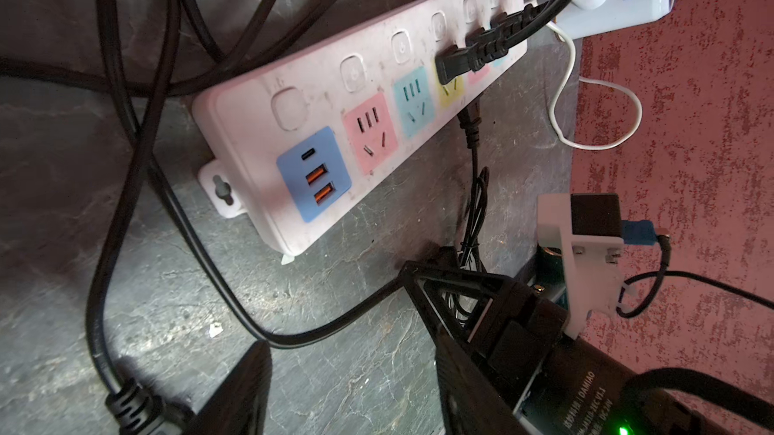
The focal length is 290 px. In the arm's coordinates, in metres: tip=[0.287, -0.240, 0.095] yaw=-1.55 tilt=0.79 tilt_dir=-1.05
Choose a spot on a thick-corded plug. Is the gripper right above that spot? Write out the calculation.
Thick-corded plug: at (151, 420)
Spot straight below the gripper: (250, 273)
Gap right in the image ~ -0.049 m
Gap up in the image ~ -0.041 m
Image right, in the arm's axes = (cos(yaw), sin(yaw)) = (cos(-1.55), sin(-1.55)) = (0.021, -1.000)
Image up, in the arm's axes = (-sin(yaw), cos(yaw)) = (1.000, 0.021)
Move = gap right * image right + gap up * image up = -0.049 * (0.021, -1.000) + (-0.041) * (1.000, 0.021) = (-0.042, 0.048) m
Target = tip + move = (0.287, -0.240) + (-0.042, 0.048) = (0.245, -0.192) m
Distance to move = sqrt((-0.042)**2 + 0.048**2) = 0.064 m
Lined up (within 0.02 m)? 0.064 >= 0.02, so no
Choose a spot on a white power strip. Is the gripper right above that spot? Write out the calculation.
White power strip: at (311, 126)
Spot straight below the gripper: (250, 273)
Gap right in the image ~ 0.018 m
Gap up in the image ~ 0.072 m
Image right, in the arm's axes = (cos(yaw), sin(yaw)) = (cos(-1.55), sin(-1.55)) = (0.021, -1.000)
Image up, in the arm's axes = (-sin(yaw), cos(yaw)) = (1.000, 0.021)
Move = gap right * image right + gap up * image up = 0.018 * (0.021, -1.000) + 0.072 * (1.000, 0.021) = (0.072, -0.016) m
Target = tip + move = (0.287, -0.240) + (0.072, -0.016) = (0.359, -0.256) m
Distance to move = sqrt(0.072**2 + (-0.016)**2) = 0.074 m
Lined up (within 0.02 m)? 0.074 >= 0.02, so no
